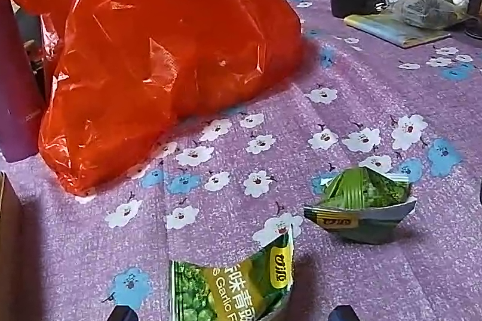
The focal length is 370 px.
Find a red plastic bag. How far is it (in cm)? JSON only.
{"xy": [167, 24], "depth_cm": 23.4}
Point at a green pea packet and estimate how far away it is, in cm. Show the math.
Location: (217, 307)
Opposite edges: (171, 318), (292, 284)
Size in the image = sqrt((292 - 171)^2 + (318 - 284)^2) = 126 px
Real size ≈ 5.5 cm
Depth = focal length * real size / size in the image = 370 * 5.5 / 126 = 16.2 cm
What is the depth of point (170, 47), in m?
0.242
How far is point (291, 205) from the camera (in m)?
0.208
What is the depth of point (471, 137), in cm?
21.5
